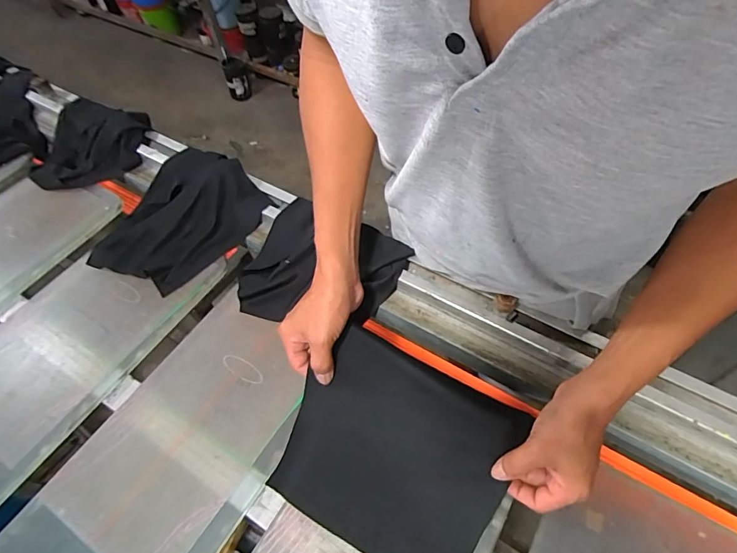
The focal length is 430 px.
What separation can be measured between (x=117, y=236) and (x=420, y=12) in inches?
22.57

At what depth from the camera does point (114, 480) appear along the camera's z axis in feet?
1.533

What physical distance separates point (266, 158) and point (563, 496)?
173.2 cm

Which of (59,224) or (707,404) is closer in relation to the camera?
(707,404)

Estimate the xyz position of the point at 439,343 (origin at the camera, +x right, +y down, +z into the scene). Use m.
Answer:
(0.090, 0.084, 0.541)

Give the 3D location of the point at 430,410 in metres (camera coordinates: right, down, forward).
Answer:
(0.067, 0.141, 0.453)

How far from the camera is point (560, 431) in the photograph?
1.212ft

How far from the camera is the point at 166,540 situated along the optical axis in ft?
1.407

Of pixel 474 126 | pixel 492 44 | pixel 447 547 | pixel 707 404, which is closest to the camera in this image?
pixel 492 44

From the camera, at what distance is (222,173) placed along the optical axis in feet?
2.092

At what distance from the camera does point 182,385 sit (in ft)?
1.700

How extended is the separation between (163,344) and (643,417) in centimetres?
56.9

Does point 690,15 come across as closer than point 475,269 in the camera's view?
Yes

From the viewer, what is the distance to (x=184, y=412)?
499 mm

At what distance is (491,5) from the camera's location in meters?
0.209

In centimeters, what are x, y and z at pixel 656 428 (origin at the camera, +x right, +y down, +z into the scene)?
(30.8, 16.2, 44.0)

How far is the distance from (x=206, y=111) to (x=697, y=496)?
217.6 cm

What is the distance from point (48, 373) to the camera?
53.9cm

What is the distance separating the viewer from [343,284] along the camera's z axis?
46.4 centimetres

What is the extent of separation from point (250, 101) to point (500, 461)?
79.05 inches

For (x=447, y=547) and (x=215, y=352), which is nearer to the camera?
(x=447, y=547)

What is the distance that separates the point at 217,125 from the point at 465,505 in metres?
1.960

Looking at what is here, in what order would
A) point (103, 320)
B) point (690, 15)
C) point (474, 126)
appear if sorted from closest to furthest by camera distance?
point (690, 15) < point (474, 126) < point (103, 320)
